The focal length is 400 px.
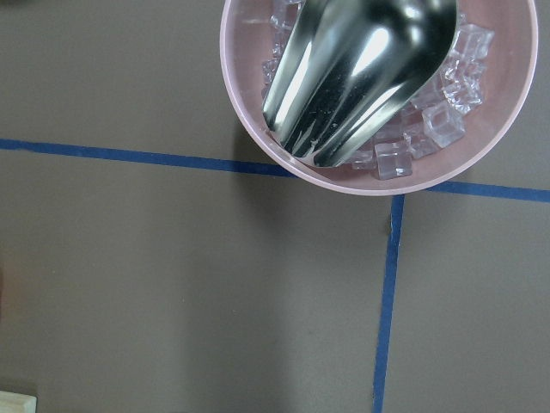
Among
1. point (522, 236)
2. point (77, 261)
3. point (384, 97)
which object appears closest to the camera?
point (384, 97)

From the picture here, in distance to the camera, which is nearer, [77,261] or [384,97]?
[384,97]

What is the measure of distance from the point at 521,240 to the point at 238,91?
0.267 m

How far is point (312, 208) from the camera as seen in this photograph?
351 millimetres

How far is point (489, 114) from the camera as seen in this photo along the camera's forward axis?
10.77 inches

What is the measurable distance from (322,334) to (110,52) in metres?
0.320

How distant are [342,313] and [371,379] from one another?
0.205 feet

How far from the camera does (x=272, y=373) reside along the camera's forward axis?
1.159 feet

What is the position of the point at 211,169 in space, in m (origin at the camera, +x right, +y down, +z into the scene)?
(-0.058, -0.032, 0.358)

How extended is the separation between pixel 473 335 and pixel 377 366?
0.282 feet

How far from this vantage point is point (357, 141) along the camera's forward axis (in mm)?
280

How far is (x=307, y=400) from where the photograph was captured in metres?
0.351

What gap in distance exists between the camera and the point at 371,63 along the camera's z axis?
0.273 meters

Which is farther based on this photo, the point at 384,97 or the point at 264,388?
the point at 264,388

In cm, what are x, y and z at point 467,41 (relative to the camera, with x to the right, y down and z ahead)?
(14.0, -12.0, 29.0)

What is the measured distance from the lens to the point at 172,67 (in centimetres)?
36.1

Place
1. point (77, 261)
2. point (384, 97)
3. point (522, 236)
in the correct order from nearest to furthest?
1. point (384, 97)
2. point (522, 236)
3. point (77, 261)

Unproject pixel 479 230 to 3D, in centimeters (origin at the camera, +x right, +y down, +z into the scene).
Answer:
(17.4, 2.1, 34.1)

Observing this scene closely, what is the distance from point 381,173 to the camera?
299mm

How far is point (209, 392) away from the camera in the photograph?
1.172ft

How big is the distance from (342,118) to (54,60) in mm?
277

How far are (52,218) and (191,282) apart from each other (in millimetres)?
143

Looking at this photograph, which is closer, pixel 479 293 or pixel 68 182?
pixel 479 293
